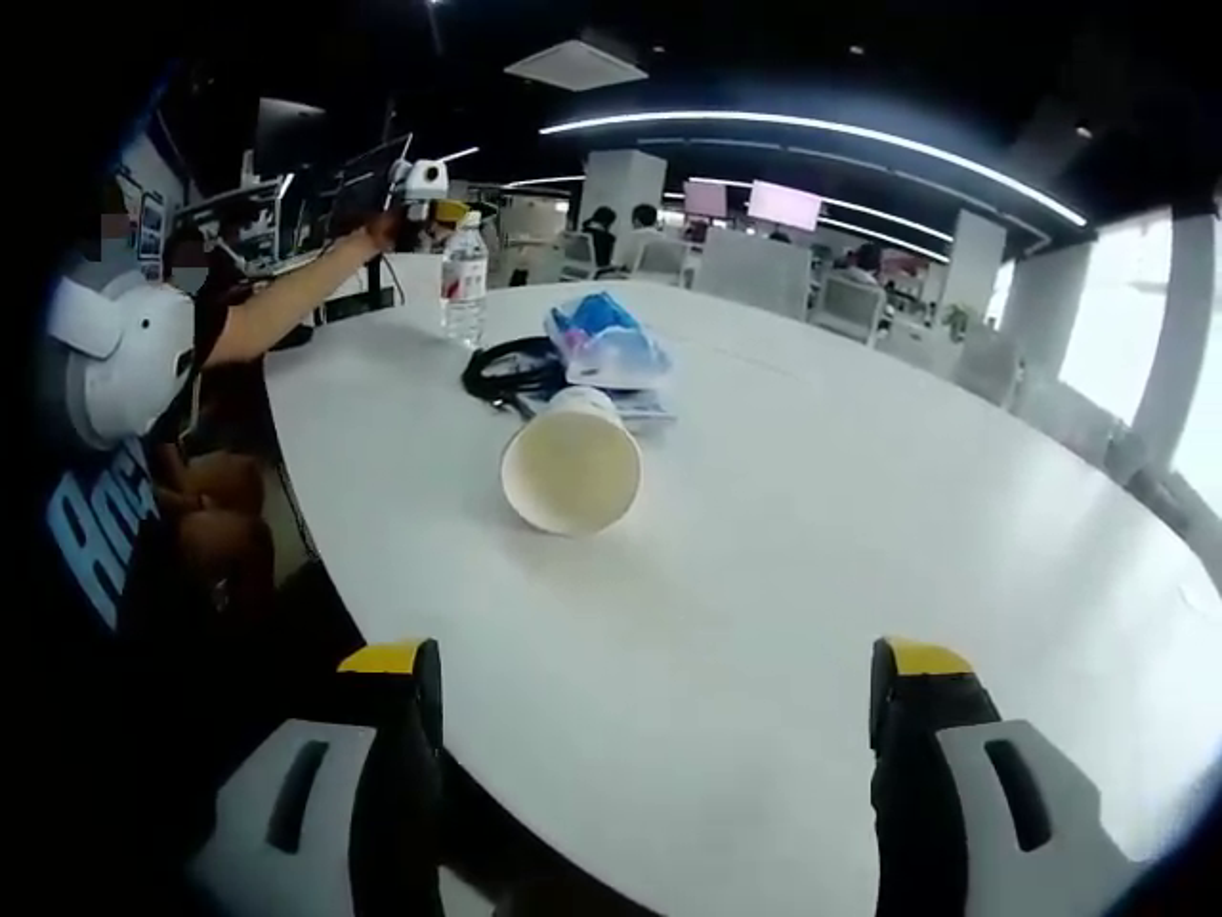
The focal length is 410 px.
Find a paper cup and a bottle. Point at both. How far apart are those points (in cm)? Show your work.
Paper cup: pixel (569, 467), depth ≈ 20.7 cm
Bottle: pixel (464, 256), depth ≈ 41.8 cm
Difference across the image ≈ 32.4 cm
Depth difference = 41.8 - 20.7 = 21.1 cm
Total distance = √(difference across the image² + depth difference²) = √(32.4² + 21.1²) = 38.7 cm
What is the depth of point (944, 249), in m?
3.646
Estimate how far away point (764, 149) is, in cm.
376.0
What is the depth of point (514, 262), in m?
4.379
